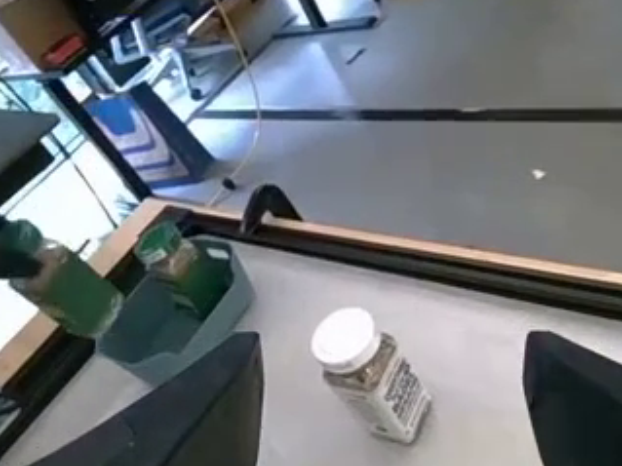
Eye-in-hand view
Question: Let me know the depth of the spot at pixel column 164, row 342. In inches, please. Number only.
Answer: 26.4

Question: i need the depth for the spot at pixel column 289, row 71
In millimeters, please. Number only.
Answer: 3469

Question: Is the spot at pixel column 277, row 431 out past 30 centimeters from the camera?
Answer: yes

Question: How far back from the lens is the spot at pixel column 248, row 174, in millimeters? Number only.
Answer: 2857

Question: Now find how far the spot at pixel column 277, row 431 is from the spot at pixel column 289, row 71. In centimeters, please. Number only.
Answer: 312.7

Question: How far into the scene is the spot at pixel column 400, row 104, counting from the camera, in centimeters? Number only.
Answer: 268.6

